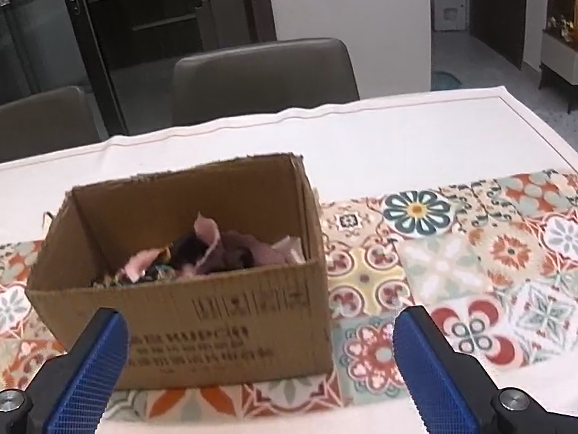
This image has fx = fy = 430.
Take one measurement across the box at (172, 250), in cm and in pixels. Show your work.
Physical size ≈ 20.3 cm
Edges: (164, 173), (188, 385)
Size in pixels = √((188 − 164)² + (385 − 173)²) = 213 px
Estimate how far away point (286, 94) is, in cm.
84.1
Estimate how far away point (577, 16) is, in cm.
185.7
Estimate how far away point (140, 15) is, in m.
3.31
